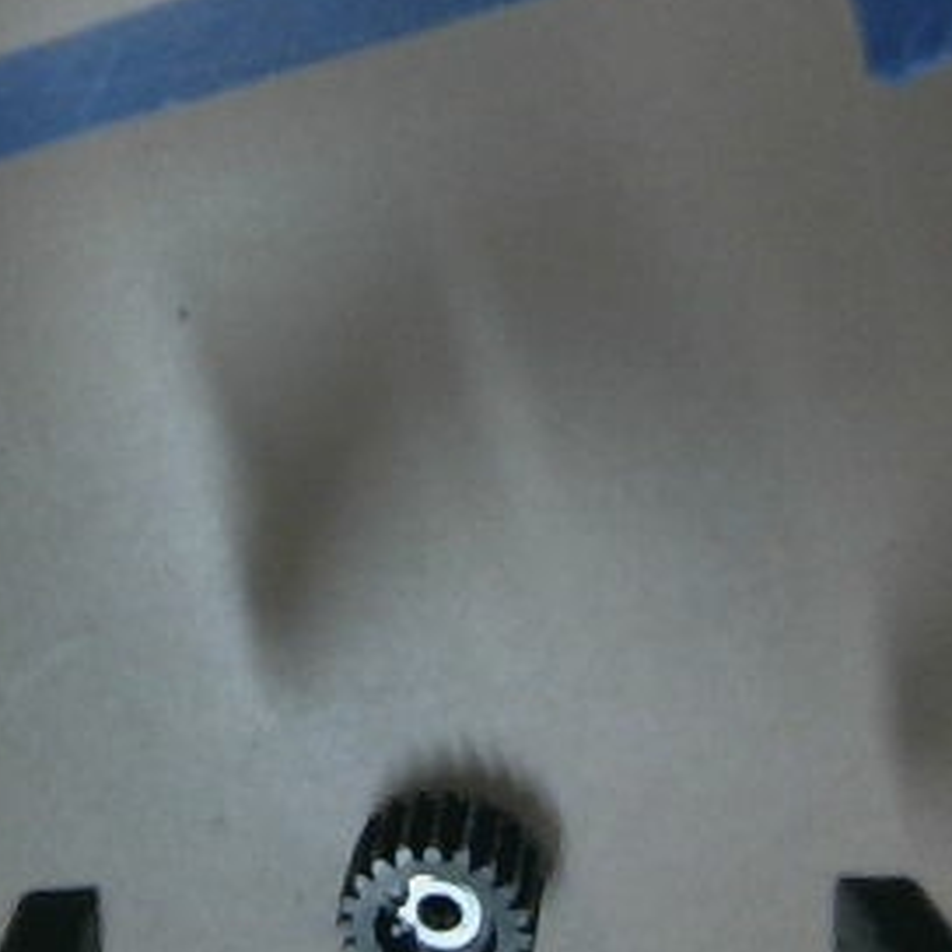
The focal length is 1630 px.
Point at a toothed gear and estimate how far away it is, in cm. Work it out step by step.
Pixel: (449, 876)
Opposite edges: (344, 882), (536, 920)
Apparent size = sqrt((536 - 344)**2 + (920 - 882)**2) = 196 px
Actual size ~ 2.1 cm
Distance = focal length * actual size / apparent size = 1630 * 2.1 / 196 = 17.5 cm
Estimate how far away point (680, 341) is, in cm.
16.3
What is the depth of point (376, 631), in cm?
17.8
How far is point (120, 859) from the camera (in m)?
0.192
